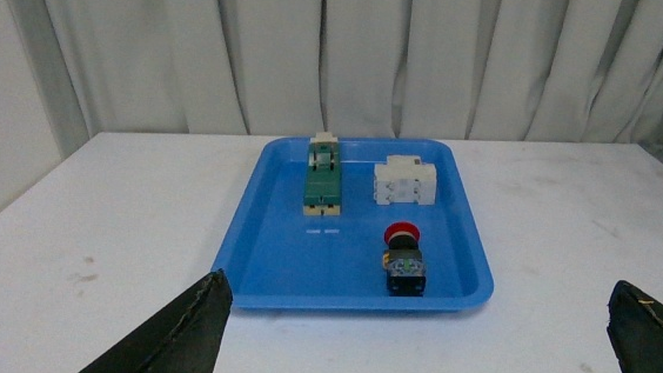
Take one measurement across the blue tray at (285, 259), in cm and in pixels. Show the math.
True span ≈ 25.6 cm
Edges: (232, 223), (474, 225)
Span in the image = √((474 − 232)² + (225 − 223)²) = 242 px
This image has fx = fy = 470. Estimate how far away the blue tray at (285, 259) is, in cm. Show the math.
Depth = focal length × true span ÷ span in the image = 470 × 25.6 ÷ 242 = 49.7 cm
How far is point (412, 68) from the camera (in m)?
0.67
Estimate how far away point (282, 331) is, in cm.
41.3
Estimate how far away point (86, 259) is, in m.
0.49
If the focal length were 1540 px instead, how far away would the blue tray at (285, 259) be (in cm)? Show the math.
Depth = focal length × true span ÷ span in the image = 1540 × 25.6 ÷ 242 = 162.9 cm
